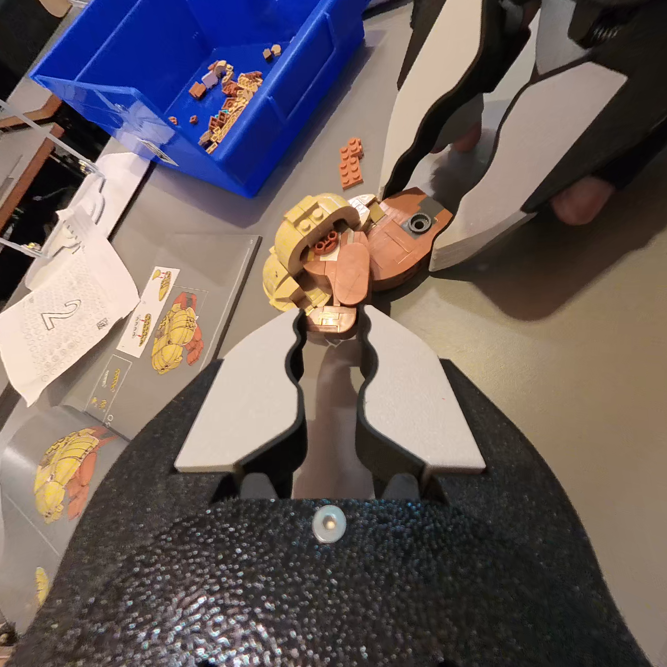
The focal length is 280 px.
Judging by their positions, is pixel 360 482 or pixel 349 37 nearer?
pixel 360 482

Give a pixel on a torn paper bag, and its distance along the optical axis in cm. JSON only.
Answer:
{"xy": [65, 317], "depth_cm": 30.2}

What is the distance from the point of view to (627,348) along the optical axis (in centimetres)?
11.9

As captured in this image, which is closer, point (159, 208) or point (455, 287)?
point (455, 287)

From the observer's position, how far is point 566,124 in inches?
3.65

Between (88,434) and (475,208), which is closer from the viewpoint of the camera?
(475,208)

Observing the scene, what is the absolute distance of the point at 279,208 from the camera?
236 millimetres

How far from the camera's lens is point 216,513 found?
5.1 centimetres

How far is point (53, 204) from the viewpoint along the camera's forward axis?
4.040 feet

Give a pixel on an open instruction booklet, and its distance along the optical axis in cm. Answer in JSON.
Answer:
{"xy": [180, 317], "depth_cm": 23.9}

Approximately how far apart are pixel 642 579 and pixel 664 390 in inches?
2.69

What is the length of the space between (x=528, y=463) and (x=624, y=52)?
0.116 metres

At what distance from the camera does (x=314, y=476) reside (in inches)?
6.09

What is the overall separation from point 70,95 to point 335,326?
354mm

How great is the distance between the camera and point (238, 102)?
307 mm

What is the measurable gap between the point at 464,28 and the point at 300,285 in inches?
4.86

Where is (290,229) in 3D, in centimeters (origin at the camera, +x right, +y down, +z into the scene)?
(-2.1, -5.1, 13.7)

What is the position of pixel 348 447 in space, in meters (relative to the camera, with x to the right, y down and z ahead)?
(0.008, 0.062, 0.153)

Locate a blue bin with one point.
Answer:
(90,97)

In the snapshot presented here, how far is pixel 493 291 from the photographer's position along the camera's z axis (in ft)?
0.484
